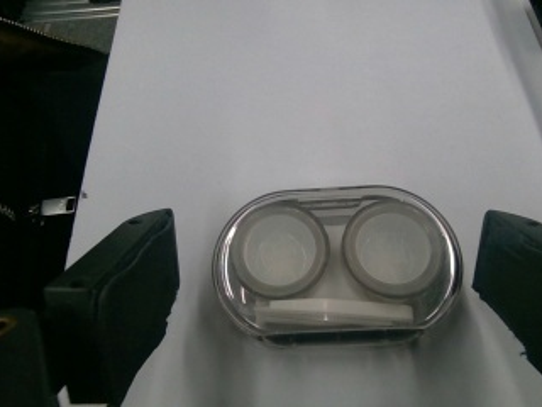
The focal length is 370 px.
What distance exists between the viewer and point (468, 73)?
13.3cm

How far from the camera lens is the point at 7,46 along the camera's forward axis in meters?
0.27

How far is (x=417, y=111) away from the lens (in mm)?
129

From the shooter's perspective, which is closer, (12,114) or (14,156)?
(14,156)

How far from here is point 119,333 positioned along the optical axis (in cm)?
6.4

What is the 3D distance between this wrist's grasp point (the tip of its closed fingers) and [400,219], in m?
0.02

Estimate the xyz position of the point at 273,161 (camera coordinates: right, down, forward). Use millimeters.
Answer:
(1, -14, 128)

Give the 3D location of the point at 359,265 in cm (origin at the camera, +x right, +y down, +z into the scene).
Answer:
(2.3, 1.6, 9.3)

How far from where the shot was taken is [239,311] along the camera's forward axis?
0.09 meters

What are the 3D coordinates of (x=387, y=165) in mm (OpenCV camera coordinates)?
(39, -13, 122)

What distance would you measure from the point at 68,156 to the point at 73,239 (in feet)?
0.40

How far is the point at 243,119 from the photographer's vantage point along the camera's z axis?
0.14 metres

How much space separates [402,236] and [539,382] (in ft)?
0.17

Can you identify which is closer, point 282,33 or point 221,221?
point 221,221

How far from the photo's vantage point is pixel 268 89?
0.464 ft

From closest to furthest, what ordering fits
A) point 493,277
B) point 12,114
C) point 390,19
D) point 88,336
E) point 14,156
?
point 88,336 → point 493,277 → point 390,19 → point 14,156 → point 12,114

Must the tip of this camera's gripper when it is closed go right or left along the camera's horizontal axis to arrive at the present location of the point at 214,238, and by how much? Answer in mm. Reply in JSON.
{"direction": "left", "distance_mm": 34}

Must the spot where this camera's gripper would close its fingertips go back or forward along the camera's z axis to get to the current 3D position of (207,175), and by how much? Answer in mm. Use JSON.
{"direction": "forward", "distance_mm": 18}

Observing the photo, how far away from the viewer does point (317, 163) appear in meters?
0.13

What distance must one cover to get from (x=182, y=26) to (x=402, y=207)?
125 millimetres

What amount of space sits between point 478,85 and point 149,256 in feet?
0.41

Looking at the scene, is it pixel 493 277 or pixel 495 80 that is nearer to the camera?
pixel 493 277

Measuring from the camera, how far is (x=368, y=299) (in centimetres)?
9.3

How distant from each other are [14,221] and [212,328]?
0.11 m

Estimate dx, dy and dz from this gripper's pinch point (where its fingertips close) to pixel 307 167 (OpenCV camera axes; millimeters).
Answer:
(-3, -19, 14)

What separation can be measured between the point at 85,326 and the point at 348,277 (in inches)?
2.38

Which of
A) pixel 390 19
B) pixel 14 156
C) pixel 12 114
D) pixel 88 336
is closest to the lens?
pixel 88 336
